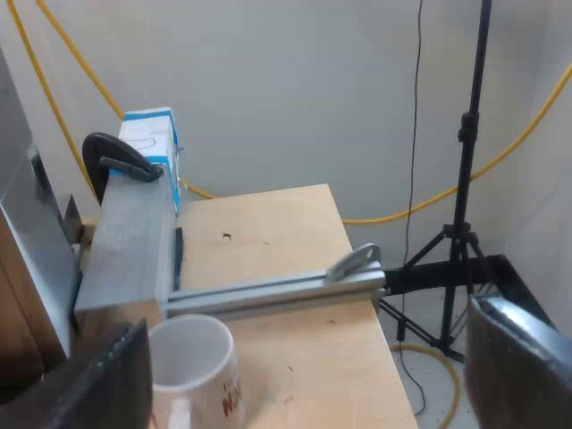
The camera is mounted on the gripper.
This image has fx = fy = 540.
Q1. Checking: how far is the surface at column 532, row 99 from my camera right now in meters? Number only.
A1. 1.32

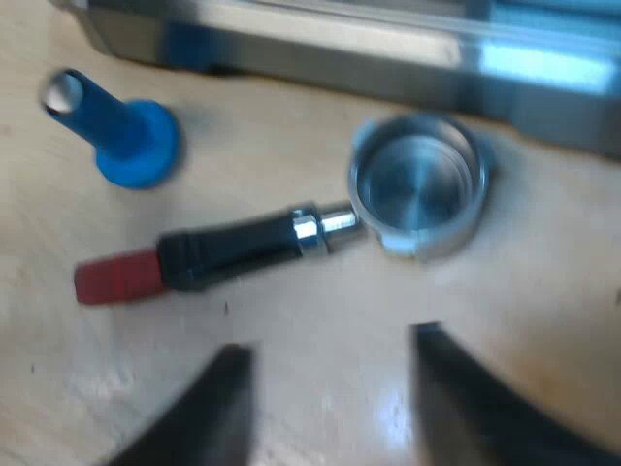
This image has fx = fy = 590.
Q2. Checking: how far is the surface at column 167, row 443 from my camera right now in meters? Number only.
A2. 0.09

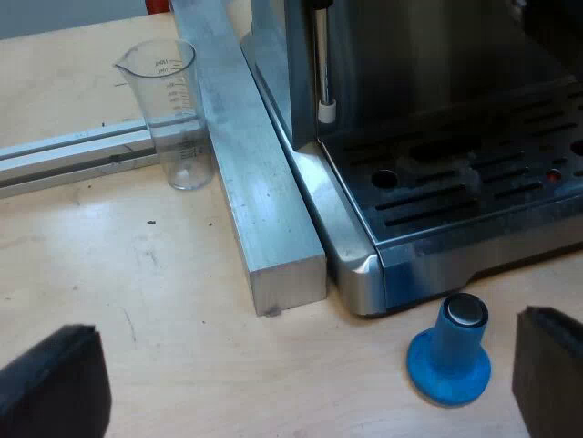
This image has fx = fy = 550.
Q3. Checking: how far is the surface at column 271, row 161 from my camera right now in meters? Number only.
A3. 0.42

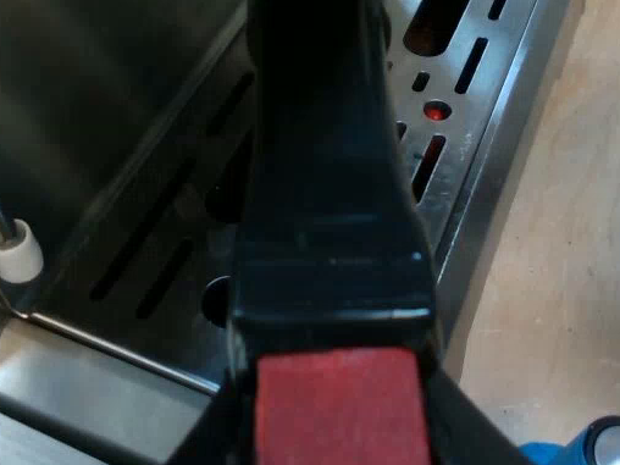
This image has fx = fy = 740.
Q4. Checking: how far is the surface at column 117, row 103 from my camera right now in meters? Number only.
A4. 0.25

